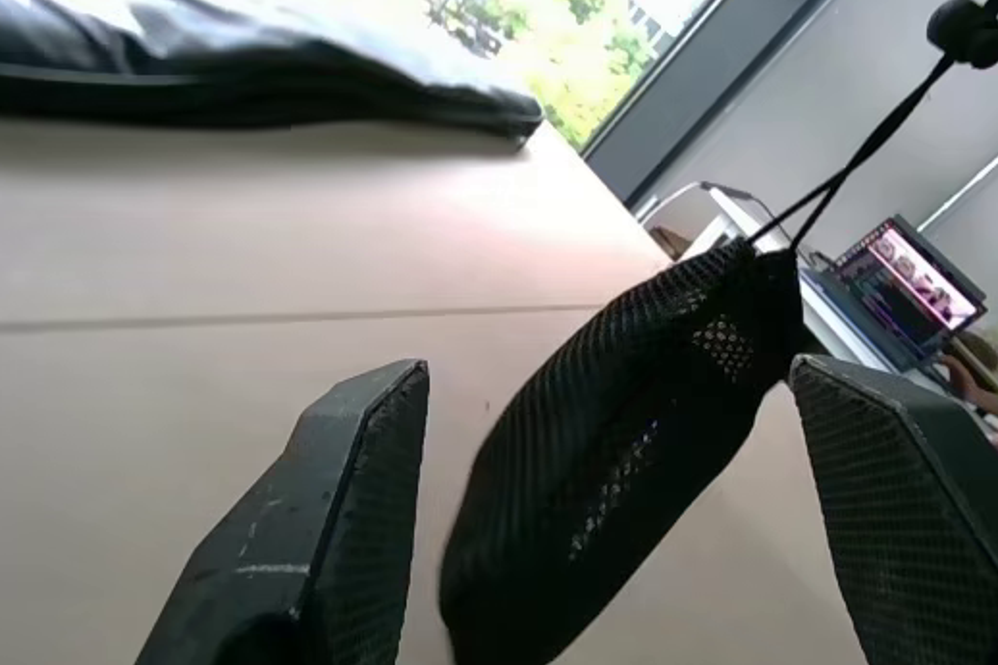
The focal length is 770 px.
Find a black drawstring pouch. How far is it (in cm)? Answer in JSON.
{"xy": [611, 438], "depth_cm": 14.5}
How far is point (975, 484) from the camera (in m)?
0.067
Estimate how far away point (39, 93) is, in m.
0.282
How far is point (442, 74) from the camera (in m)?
0.549
